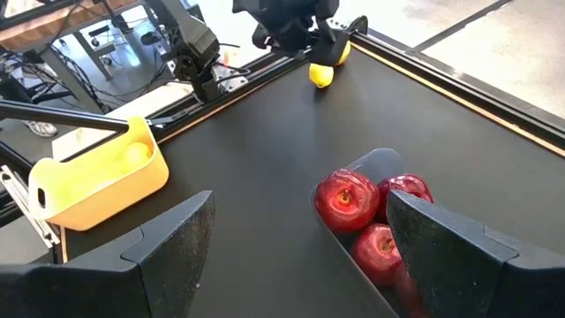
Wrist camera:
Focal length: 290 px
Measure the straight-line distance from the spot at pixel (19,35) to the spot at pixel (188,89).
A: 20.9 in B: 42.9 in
B

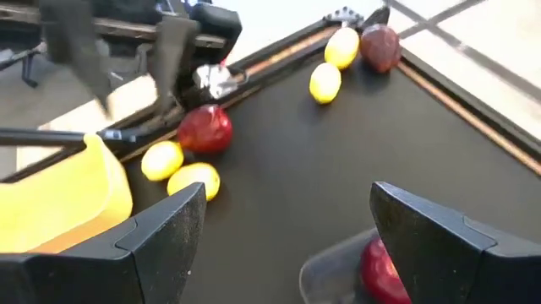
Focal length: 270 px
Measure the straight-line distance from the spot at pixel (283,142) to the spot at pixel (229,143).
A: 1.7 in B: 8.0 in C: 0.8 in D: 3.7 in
D

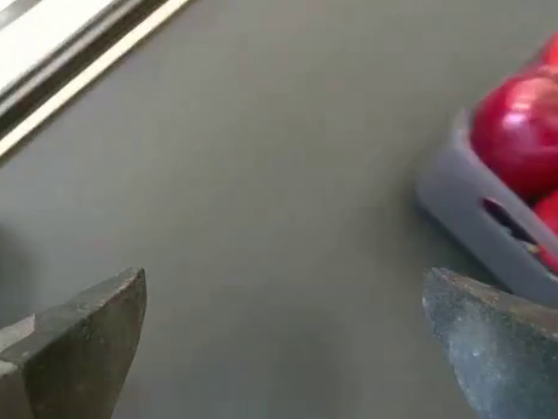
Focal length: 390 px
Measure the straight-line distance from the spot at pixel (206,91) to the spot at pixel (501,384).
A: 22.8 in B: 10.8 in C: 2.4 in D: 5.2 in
B

